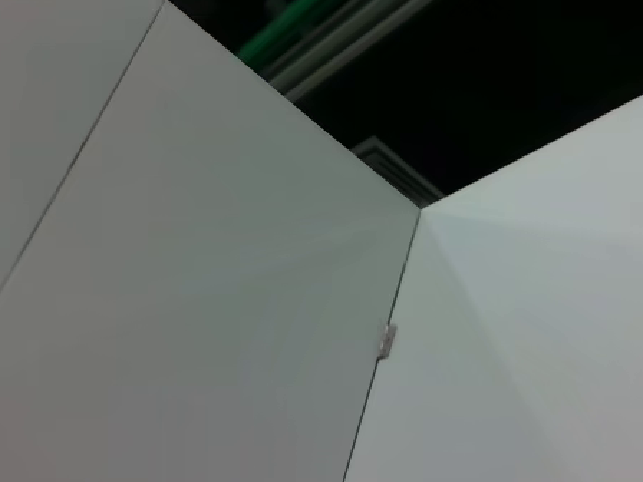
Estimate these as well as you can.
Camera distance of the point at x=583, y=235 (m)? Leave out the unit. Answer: 0.802
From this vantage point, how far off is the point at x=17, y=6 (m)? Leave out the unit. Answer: 0.815
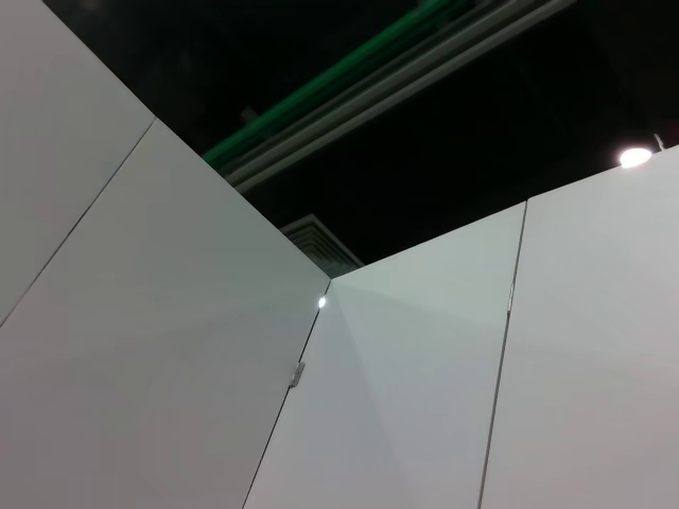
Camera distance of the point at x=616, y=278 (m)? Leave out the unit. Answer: 0.664
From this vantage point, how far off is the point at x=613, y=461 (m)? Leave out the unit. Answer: 0.539
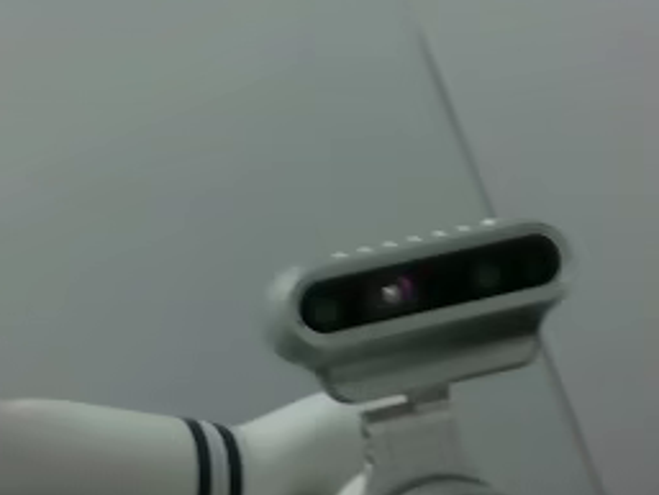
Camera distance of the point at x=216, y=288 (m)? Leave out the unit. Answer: 0.733
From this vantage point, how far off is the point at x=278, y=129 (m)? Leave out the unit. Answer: 0.745
